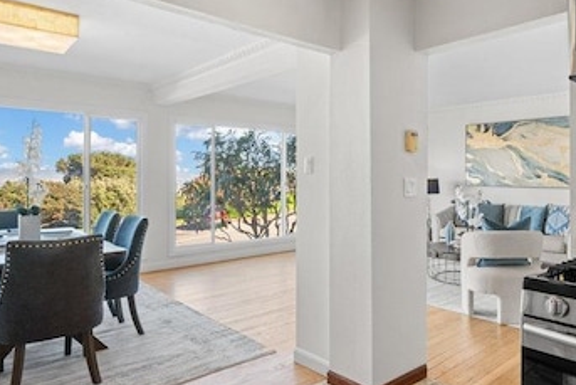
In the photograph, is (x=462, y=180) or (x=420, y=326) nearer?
(x=420, y=326)

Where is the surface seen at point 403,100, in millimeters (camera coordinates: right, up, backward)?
(732, 575, -2748)

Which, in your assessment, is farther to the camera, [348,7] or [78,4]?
[78,4]

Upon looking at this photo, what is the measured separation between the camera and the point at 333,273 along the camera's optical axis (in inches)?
113

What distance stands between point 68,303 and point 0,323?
0.34 m

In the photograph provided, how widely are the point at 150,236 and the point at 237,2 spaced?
5040mm

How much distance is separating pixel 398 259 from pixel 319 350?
2.82ft

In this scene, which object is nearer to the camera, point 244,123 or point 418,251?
point 418,251

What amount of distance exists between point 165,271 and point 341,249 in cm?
457

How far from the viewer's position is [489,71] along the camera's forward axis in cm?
527

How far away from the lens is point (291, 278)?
6014mm

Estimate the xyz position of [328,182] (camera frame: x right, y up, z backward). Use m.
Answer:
(0.28, 0.07, -2.96)

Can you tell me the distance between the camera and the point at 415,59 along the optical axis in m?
2.82

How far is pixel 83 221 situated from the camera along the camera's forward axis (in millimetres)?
6438

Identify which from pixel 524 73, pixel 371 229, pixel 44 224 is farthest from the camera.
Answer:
pixel 44 224

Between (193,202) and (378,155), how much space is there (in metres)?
5.11

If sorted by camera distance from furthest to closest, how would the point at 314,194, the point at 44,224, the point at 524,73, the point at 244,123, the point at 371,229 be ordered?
the point at 244,123 → the point at 44,224 → the point at 524,73 → the point at 314,194 → the point at 371,229

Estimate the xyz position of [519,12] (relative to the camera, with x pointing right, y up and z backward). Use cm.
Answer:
(121, 94, -222)

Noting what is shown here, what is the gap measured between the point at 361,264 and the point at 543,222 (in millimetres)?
4696

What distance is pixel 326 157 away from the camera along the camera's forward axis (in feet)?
9.82

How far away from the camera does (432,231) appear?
7.86 metres

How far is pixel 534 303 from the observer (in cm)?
138

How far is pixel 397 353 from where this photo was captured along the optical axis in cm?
274
